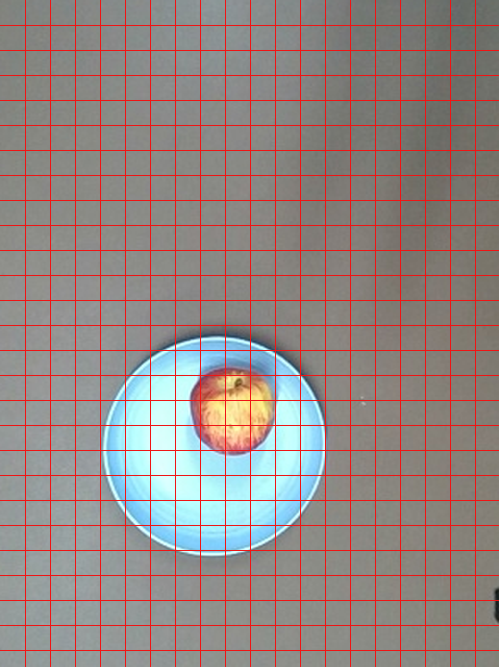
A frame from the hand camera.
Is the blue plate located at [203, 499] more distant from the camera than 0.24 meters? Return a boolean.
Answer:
true
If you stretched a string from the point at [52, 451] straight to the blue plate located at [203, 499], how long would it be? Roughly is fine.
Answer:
approx. 0.14 meters
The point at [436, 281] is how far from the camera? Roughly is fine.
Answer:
approx. 0.63 meters
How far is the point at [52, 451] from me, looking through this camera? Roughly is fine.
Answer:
approx. 0.60 meters
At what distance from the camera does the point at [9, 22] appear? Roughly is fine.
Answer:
approx. 0.59 meters
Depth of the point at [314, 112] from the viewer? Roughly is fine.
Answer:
approx. 0.61 meters
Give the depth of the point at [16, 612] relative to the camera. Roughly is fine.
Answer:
approx. 0.61 meters
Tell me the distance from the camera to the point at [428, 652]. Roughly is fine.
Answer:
approx. 0.64 meters
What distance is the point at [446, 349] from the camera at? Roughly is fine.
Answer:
approx. 0.63 meters
